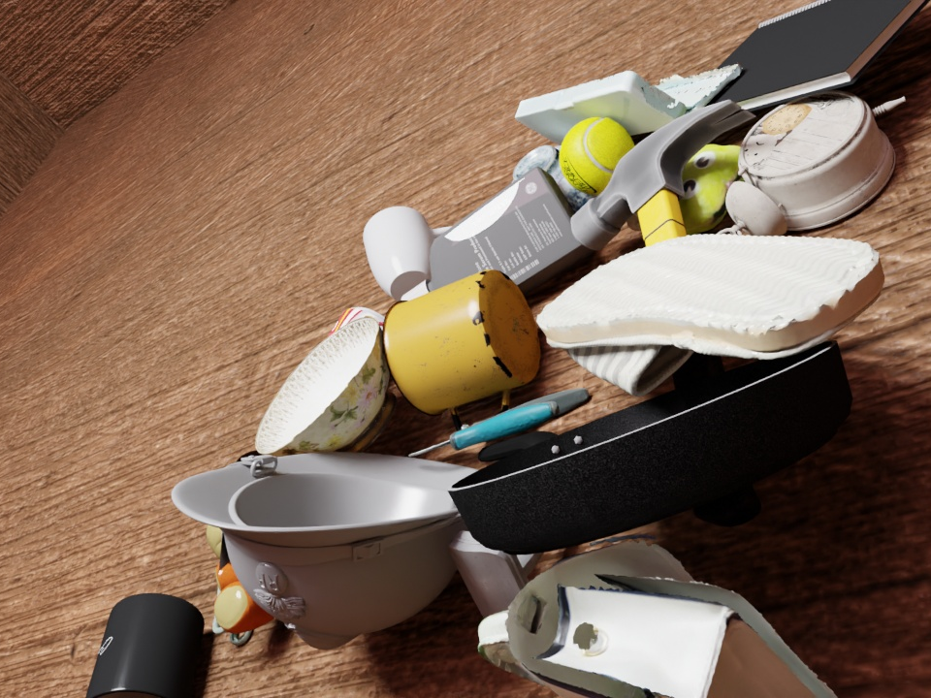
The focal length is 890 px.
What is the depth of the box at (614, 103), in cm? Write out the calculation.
Opposite edges: (516, 110), (718, 92)
Actual size across the line of sight ~ 18.6 cm
Apparent size = sqrt((718 - 516)**2 + (110 - 92)**2) = 203 px
Depth = focal length * actual size / apparent size = 890 * 18.6 / 203 = 81.5 cm
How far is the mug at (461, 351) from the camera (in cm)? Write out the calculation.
Opposite edges: (391, 374), (535, 320)
Actual size across the line of sight ~ 12.6 cm
Apparent size = sqrt((535 - 391)**2 + (374 - 320)**2) = 154 px
Depth = focal length * actual size / apparent size = 890 * 12.6 / 154 = 72.8 cm
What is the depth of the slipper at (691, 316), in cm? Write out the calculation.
Opposite edges: (548, 345), (879, 257)
Actual size across the line of sight ~ 19.9 cm
Apparent size = sqrt((879 - 548)**2 + (345 - 257)**2) = 342 px
Depth = focal length * actual size / apparent size = 890 * 19.9 / 342 = 51.8 cm
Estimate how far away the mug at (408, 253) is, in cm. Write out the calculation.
Opposite edges: (399, 206), (399, 301)
Actual size across the line of sight ~ 9.8 cm
Apparent size = 301 - 206 = 95 px
Depth = focal length * actual size / apparent size = 890 * 9.8 / 95 = 91.8 cm
